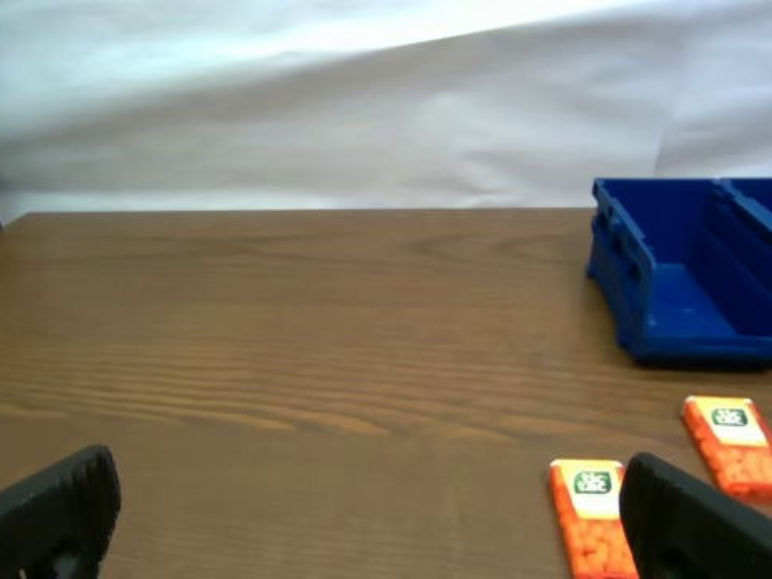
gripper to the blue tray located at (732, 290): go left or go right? right
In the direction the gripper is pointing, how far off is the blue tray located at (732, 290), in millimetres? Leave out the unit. 296
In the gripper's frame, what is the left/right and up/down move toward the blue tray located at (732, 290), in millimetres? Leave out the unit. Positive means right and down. (263, 100)
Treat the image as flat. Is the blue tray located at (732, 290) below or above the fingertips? above
